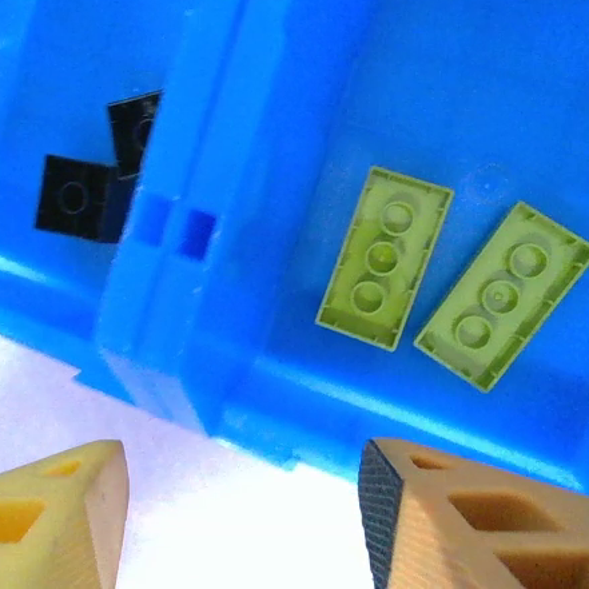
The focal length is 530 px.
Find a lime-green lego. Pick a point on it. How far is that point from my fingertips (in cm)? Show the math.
Where the fingertips would meet: pixel (244, 468), depth ≈ 9.3 cm
Lime-green lego: pixel (533, 258), depth ≈ 18.9 cm
Forward = object depth − fingertip depth = 18.9 − 9.3 = 9.6 cm
Right of the fingertips ≈ 10.7 cm
Down from the fingertips ≈ -3.9 cm
Distance = √(forward² + right² + down²) = √(9.6² + 10.7² + (-3.9)²) = 14.9 cm
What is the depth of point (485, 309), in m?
0.194
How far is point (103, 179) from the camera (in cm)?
21.5
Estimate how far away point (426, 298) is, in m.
0.205
